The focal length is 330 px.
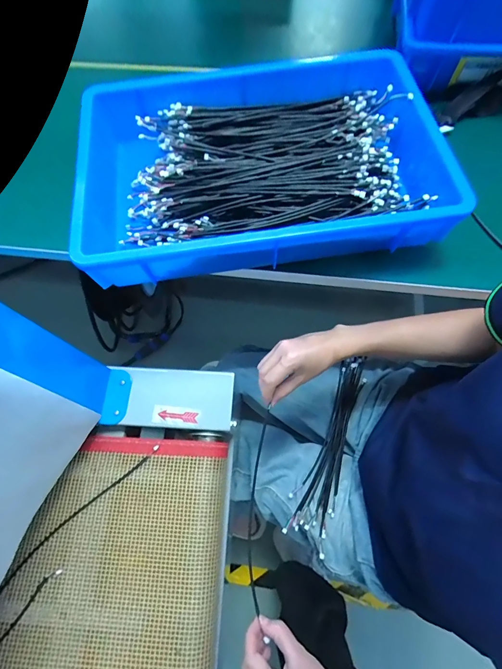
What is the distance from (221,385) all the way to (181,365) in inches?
29.46

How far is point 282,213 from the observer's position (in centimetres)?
41.5

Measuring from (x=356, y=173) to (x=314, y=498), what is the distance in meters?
0.473

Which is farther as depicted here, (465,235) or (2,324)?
(465,235)

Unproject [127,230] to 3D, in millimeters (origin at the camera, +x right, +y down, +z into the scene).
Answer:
(-167, -141, 445)

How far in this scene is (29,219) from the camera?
463mm

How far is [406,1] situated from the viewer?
566 mm

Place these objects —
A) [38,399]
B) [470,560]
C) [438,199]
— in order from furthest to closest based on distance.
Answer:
[438,199] → [38,399] → [470,560]

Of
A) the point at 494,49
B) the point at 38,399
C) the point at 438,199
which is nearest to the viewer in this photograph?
the point at 38,399

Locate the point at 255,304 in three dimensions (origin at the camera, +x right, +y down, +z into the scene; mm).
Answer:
(15, -108, 1203)

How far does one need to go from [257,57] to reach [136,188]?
581 millimetres

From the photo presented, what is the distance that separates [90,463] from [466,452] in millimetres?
459

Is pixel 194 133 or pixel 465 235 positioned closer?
pixel 465 235

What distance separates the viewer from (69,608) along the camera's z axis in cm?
40.5

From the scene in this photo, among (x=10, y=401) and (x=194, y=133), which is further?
(x=194, y=133)

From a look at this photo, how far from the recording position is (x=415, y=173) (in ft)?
1.474

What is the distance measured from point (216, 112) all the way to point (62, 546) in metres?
0.630

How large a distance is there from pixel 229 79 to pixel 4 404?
506 mm

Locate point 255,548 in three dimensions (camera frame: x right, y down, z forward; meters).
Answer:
(0.013, 0.597, 0.917)

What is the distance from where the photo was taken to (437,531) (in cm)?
30.3

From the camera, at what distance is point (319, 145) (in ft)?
1.451

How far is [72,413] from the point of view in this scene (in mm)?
400

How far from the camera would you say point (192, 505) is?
0.460 meters
